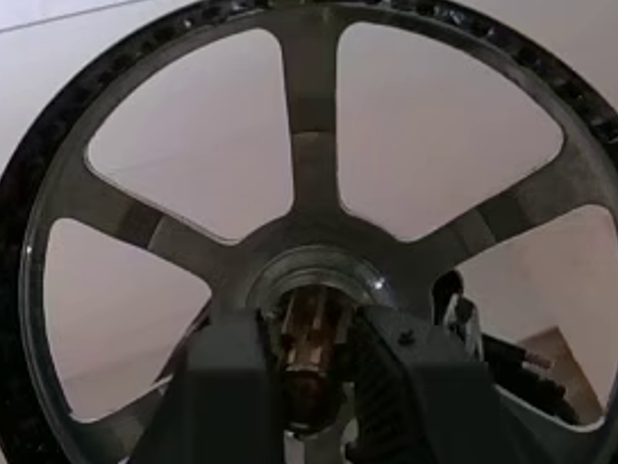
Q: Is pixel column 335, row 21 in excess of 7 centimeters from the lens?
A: Yes.
